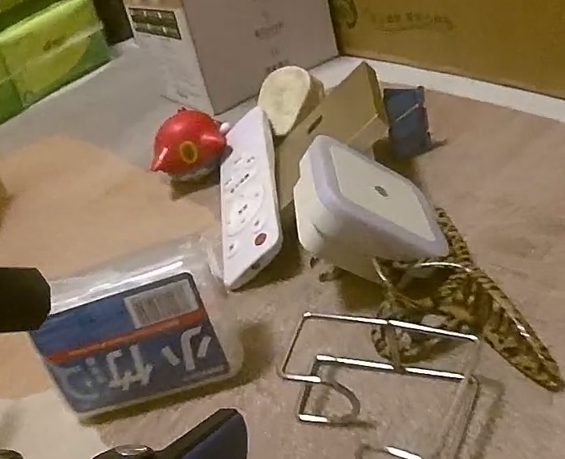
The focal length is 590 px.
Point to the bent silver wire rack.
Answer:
(392, 386)

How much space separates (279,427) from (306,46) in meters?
0.361

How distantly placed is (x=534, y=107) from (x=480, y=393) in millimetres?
232

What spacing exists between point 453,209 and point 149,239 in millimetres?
175

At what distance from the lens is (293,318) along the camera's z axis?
0.868ft

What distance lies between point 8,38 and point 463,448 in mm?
660

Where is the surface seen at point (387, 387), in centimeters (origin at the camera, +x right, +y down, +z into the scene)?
(3.9, 6.0, 21.9)

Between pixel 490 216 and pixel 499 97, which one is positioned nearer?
pixel 490 216

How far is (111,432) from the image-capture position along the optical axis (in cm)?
23.9

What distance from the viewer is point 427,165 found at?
0.337 m

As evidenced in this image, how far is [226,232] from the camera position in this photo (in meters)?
0.316

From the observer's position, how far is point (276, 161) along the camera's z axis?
348 millimetres

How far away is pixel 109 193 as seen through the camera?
416 mm

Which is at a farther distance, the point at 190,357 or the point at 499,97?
the point at 499,97

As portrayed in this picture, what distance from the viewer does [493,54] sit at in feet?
1.276

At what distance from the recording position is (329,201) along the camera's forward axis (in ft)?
0.750

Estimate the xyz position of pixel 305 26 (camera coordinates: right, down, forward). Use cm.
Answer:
(1.4, -17.2, 49.0)

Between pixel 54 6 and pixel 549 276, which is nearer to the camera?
pixel 549 276
